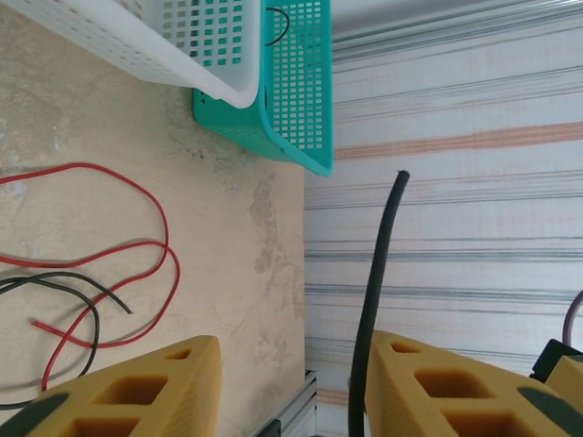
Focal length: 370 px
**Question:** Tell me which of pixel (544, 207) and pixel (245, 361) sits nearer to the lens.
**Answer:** pixel (245, 361)

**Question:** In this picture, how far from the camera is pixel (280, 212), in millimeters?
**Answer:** 651

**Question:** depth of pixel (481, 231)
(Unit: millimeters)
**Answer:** 714

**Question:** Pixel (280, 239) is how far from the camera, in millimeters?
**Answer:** 647

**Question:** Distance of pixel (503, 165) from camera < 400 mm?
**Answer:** no

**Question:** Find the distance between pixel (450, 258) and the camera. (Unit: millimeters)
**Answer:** 730

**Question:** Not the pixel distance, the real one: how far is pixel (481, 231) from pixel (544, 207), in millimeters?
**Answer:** 116

